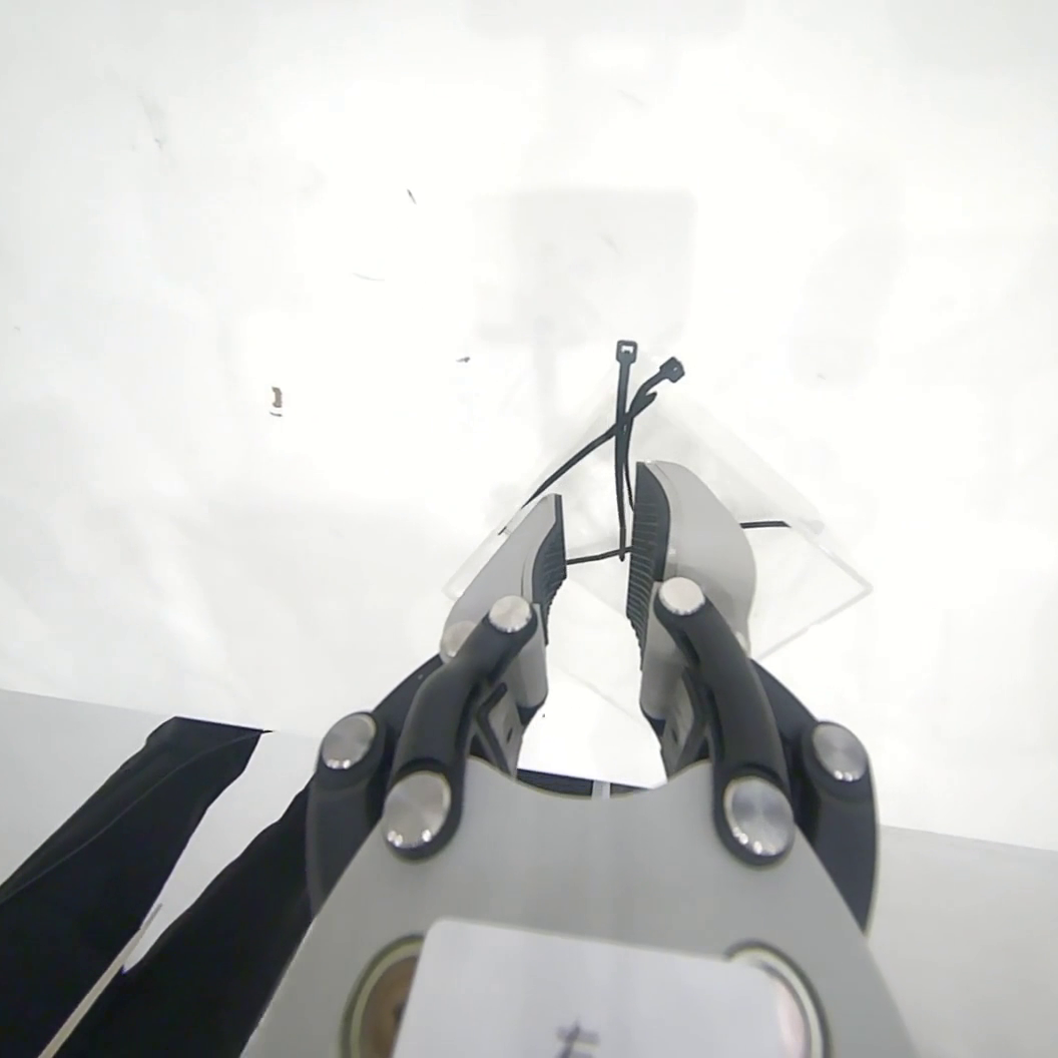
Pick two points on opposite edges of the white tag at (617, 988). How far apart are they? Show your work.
Real size ≈ 3.5 cm
Endpoints: (412, 988), (778, 988)
Size in the image = 778 − 412 = 366 px
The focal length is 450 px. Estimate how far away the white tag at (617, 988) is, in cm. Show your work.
Distance = focal length × real size ÷ size in the image = 450 × 3.5 ÷ 366 = 4.3 cm
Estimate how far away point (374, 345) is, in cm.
15.3
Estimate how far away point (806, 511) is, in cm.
16.3
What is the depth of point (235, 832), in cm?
176.5
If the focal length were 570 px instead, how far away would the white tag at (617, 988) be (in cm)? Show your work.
Distance = focal length × real size ÷ size in the image = 570 × 3.5 ÷ 366 = 5.5 cm
